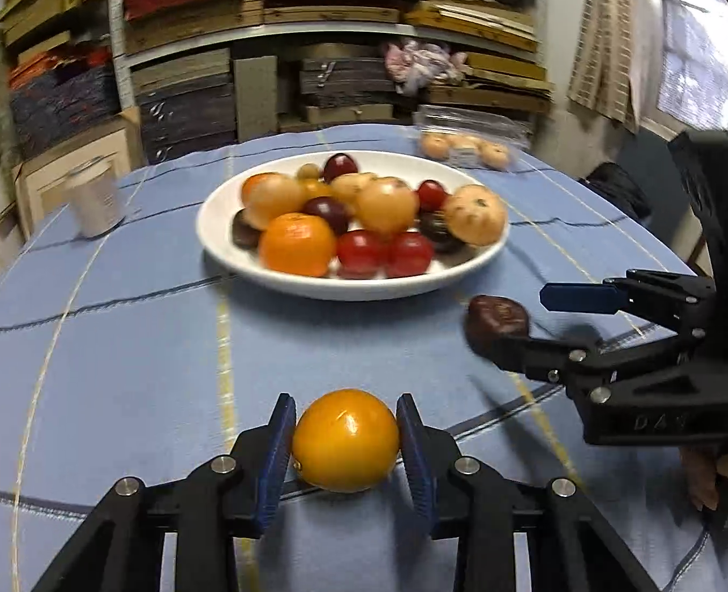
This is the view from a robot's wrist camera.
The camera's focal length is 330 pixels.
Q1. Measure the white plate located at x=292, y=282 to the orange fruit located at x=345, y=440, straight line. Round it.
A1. 10 cm

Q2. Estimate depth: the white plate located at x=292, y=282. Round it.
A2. 17 cm

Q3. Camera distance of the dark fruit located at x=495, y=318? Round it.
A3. 18 cm

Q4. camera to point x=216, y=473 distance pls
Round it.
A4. 7 cm

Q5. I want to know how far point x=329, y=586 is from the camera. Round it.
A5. 9 cm

